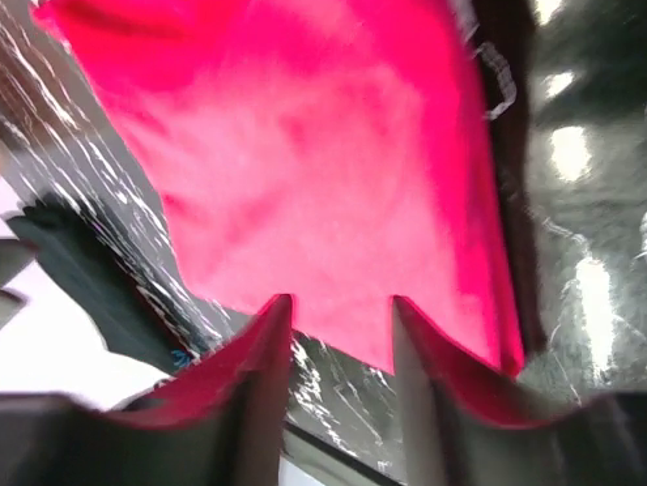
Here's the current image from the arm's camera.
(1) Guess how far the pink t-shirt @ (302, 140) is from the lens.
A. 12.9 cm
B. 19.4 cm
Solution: B.
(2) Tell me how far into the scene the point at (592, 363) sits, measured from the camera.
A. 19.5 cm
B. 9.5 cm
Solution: A.
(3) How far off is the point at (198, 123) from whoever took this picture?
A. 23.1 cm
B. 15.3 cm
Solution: A.
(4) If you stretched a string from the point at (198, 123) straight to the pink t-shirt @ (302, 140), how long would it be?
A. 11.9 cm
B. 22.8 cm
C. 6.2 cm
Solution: C.
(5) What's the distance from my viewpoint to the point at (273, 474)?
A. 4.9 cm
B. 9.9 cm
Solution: B.
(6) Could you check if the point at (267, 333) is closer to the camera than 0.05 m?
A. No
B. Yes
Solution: A.
